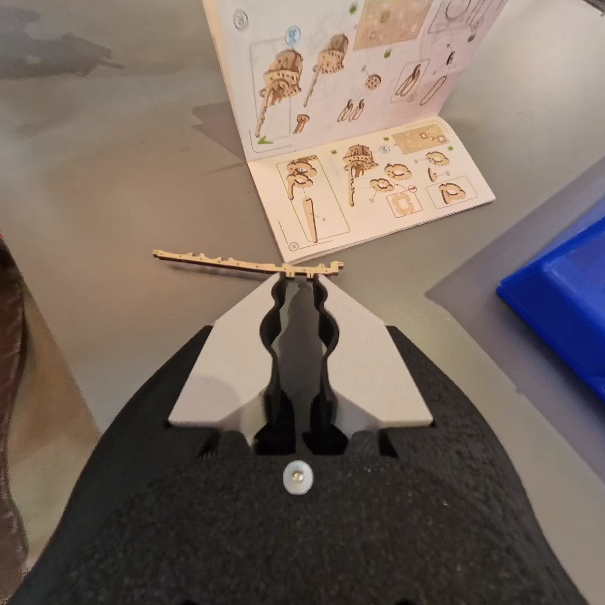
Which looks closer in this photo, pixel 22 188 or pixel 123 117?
pixel 22 188

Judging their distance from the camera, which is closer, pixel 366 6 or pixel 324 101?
pixel 366 6

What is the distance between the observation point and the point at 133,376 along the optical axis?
14.4 cm

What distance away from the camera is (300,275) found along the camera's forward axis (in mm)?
167

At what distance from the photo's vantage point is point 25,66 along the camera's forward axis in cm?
20.8

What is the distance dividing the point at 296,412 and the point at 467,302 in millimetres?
130

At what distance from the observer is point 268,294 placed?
0.370 ft

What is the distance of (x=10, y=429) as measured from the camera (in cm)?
17.8

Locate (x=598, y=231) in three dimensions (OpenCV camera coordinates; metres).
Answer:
(0.115, -0.028, 0.099)

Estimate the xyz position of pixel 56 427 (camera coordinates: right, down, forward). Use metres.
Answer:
(-0.175, 0.089, 0.181)

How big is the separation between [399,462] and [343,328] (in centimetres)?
4.8

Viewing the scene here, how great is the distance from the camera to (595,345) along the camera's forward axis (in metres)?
0.119

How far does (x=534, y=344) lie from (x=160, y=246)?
24.9 centimetres

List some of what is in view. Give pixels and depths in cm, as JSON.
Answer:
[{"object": "blue bin", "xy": [563, 294], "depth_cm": 11.7}, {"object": "table", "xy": [131, 196], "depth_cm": 17.8}, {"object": "long thin notched wooden strip", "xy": [229, 262], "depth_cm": 15.8}, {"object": "open instruction booklet", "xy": [360, 147], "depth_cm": 19.6}]

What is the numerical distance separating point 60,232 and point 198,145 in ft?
0.369

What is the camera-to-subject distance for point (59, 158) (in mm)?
184

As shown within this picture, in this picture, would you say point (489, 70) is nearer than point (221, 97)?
No

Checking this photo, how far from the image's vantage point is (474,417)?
0.064m
